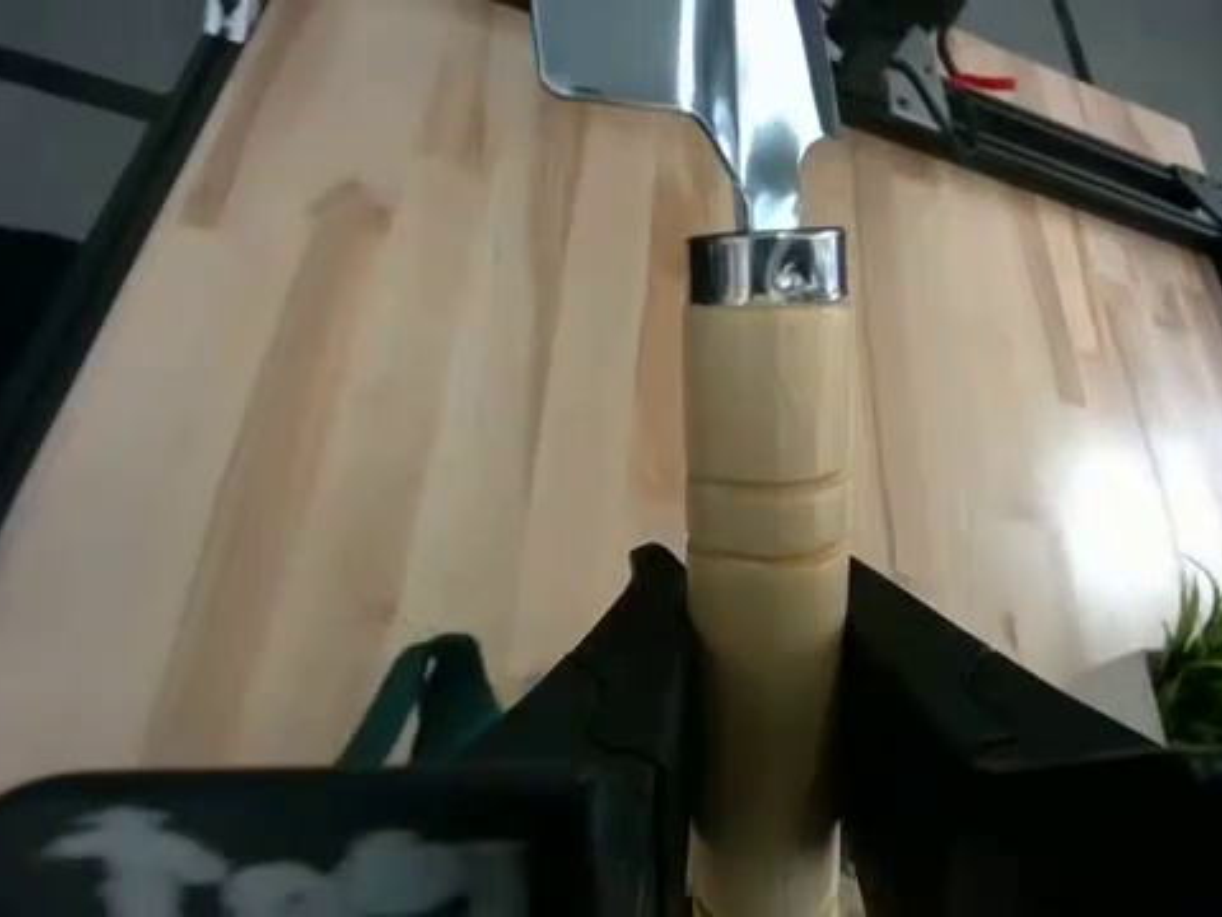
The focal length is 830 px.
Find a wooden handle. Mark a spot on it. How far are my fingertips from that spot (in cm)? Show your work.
Where the fingertips would meet: at (768, 595), depth ≈ 10.9 cm
Wooden handle: at (770, 352), depth ≈ 7.8 cm
Ahead = object depth − fingertip depth = 7.8 − 10.9 = -3.1 cm
Right of the fingertips ≈ -0.3 cm
Down from the fingertips ≈ -2.8 cm
Distance = √(ahead² + right² + down²) = √((-3.1)² + (-0.3)² + (-2.8)²) = 4.2 cm
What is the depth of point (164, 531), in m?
0.31
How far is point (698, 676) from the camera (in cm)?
8.3
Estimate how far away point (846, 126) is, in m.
0.60
